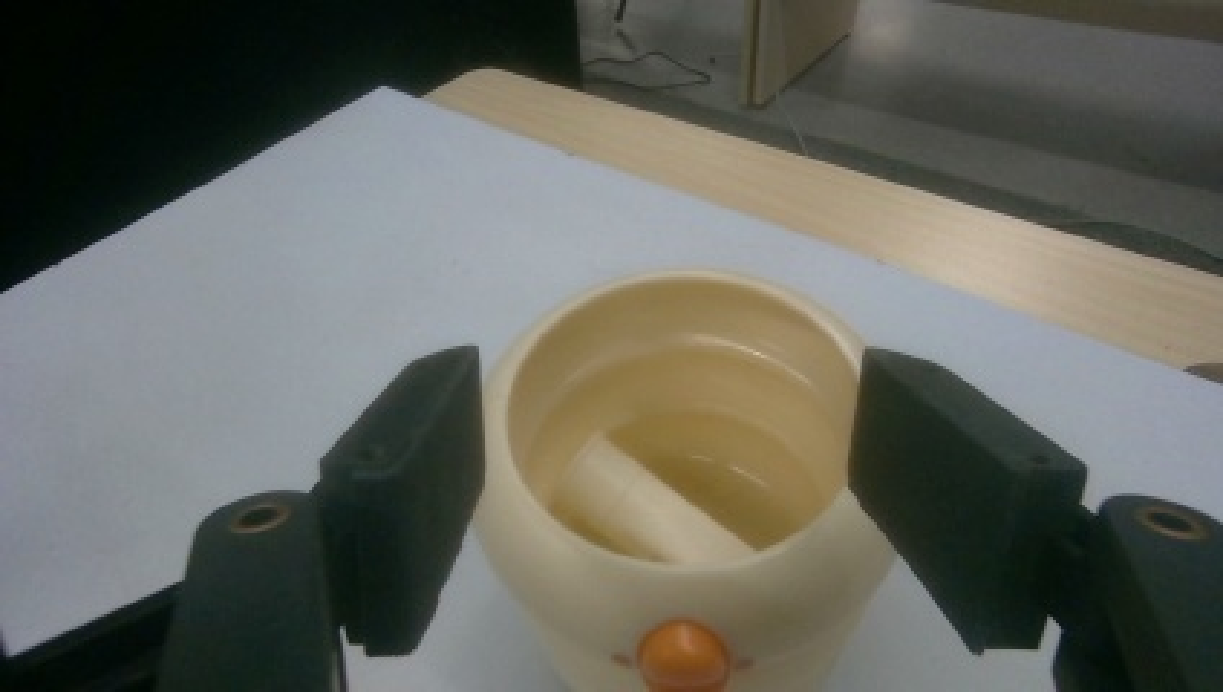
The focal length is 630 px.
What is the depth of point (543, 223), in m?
0.353
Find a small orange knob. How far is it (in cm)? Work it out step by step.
Position in the image: (682, 653)
Edge pixels: (638, 655), (728, 655)
Span in pixels = 728 - 638 = 90 px
Actual span: about 1.6 cm
Depth = focal length * actual span / span in pixels = 630 * 1.6 / 90 = 11.2 cm
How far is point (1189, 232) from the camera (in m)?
1.274
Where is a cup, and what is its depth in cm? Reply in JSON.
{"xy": [667, 457], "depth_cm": 20.2}
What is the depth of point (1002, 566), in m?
0.067
